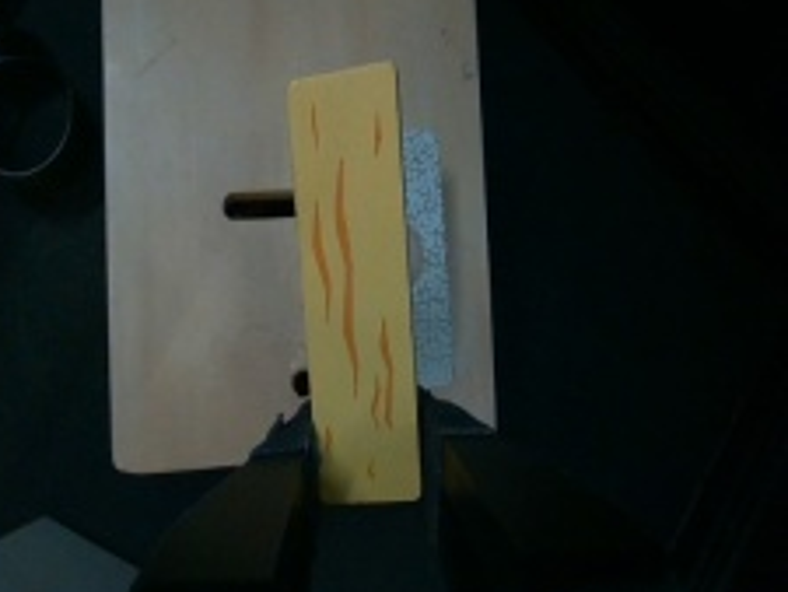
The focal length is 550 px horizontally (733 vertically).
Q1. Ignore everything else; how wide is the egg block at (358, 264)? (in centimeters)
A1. Roughly 2.3 cm.

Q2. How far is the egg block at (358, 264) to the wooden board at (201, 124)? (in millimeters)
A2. My estimate is 120 mm.

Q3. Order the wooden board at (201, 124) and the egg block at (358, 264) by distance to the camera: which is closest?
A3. Closer: the egg block

